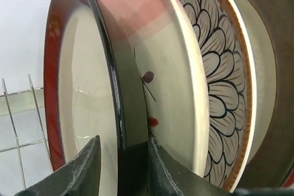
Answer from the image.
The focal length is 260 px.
- Does the pink-and-cream plate at <154, 47> lie left or right of the jaws?
- right
- how far forward must the claw go to be level with the pink-and-cream plate at <154, 47>
No need to be exact.
- ~4 cm
